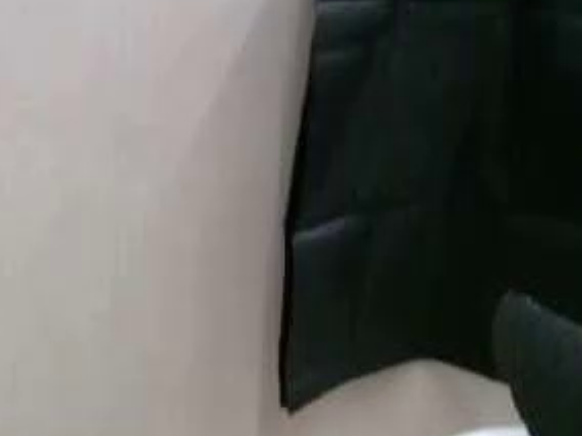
<question>The point at (x=29, y=400) is how far from the camera? Report lengths in cm. Answer in a sentence.</question>
<answer>I'd estimate 54.5 cm.</answer>
<question>Work out which of the point at (x=328, y=111) and the point at (x=320, y=408) is closer to the camera. Answer in a sentence.</question>
<answer>I'd say the point at (x=328, y=111).</answer>
<question>What is the distance between the camera and the point at (x=183, y=201)? Report lengths in cm. Answer in a sentence.</question>
<answer>The point at (x=183, y=201) sits about 54.5 cm away.</answer>
<question>The point at (x=263, y=91): more than 30 cm from the lens or not?</question>
<answer>yes</answer>
<question>Please report the distance between the lens and the point at (x=578, y=209). Report lengths in cm. Answer in a sentence.</question>
<answer>Its depth is about 57.5 cm.</answer>
